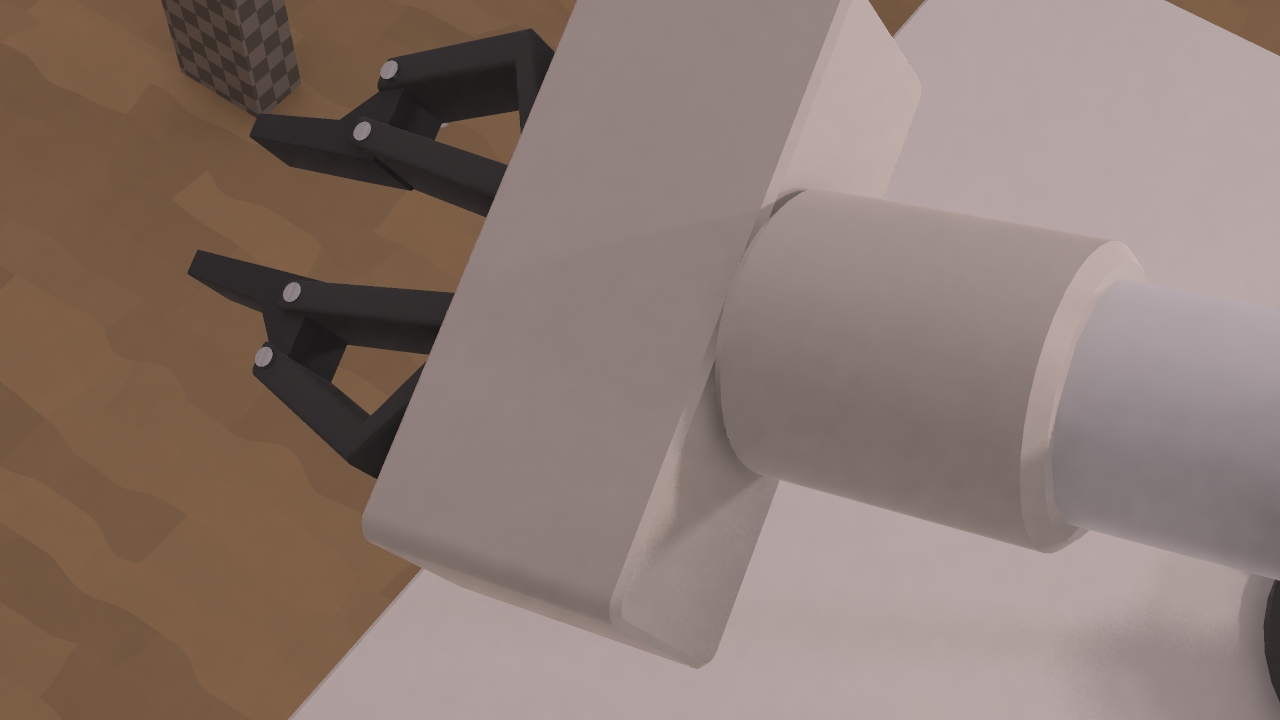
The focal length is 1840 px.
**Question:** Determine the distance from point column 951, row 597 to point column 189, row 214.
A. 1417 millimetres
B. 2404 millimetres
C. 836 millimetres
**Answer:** A

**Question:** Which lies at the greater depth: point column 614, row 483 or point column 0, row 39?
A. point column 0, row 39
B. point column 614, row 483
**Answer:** A

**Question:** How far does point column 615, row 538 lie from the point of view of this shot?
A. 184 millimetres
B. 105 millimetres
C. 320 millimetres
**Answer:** C

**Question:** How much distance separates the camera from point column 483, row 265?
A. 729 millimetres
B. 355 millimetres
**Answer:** B

